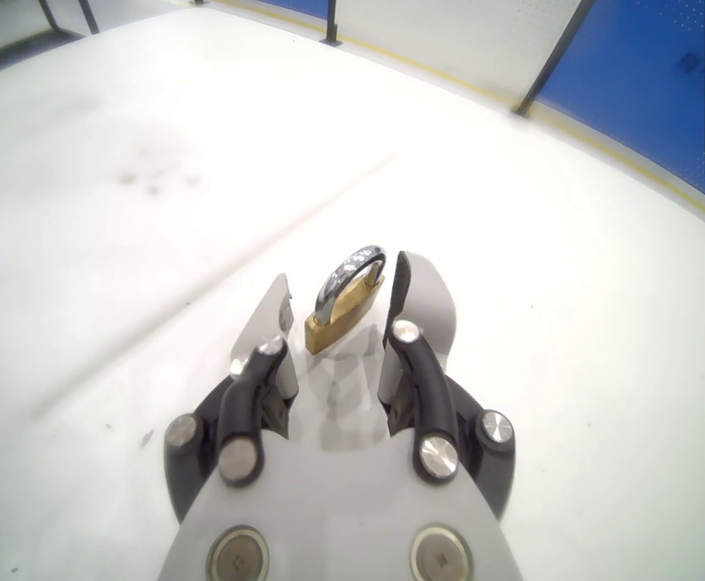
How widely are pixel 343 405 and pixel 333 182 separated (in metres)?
0.163

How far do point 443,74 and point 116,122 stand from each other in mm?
2151

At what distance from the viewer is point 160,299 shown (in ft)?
0.481

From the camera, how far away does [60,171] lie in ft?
0.612

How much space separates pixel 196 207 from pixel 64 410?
5.24 inches

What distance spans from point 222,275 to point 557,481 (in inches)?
8.32

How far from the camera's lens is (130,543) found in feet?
0.310

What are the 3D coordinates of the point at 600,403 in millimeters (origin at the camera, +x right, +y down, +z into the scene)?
(154, 73, 146)

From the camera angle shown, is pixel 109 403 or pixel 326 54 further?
pixel 326 54

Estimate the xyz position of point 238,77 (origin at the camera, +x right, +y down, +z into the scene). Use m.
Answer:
(-0.116, -0.227, 0.288)

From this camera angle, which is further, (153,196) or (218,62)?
(218,62)

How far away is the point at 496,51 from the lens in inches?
58.29

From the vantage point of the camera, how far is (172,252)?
162 millimetres

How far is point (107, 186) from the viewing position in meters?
0.183

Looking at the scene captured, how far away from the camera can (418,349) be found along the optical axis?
74 millimetres

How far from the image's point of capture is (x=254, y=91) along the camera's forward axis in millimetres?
275

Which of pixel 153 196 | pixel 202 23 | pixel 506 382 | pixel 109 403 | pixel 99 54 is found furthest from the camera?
pixel 202 23

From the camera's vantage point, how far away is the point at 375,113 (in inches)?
10.99

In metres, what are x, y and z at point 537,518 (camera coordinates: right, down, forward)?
(0.093, 0.113, 0.114)

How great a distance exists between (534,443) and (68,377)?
237 mm

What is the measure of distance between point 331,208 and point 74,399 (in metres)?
0.179

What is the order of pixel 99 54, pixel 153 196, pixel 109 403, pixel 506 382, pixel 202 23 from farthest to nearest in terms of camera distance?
pixel 202 23 > pixel 99 54 > pixel 153 196 > pixel 506 382 > pixel 109 403

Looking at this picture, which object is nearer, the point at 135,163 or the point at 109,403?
the point at 109,403
